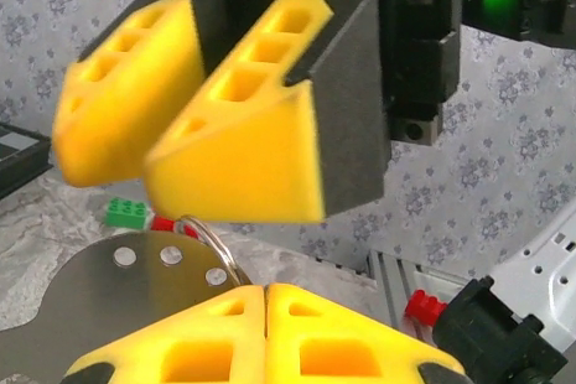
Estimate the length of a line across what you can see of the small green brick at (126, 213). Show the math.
Real size: about 4.8 cm
Opposite edges: (107, 211), (146, 216)
Apparent size = sqrt((146 - 107)^2 + (216 - 211)^2) = 39 px
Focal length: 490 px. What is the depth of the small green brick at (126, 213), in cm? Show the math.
Depth = focal length * real size / apparent size = 490 * 4.8 / 39 = 60.3 cm
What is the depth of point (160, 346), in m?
0.07
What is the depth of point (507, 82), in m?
0.64
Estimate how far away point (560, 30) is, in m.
0.22
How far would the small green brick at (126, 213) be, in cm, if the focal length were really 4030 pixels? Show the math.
Depth = focal length * real size / apparent size = 4030 * 4.8 / 39 = 496.0 cm
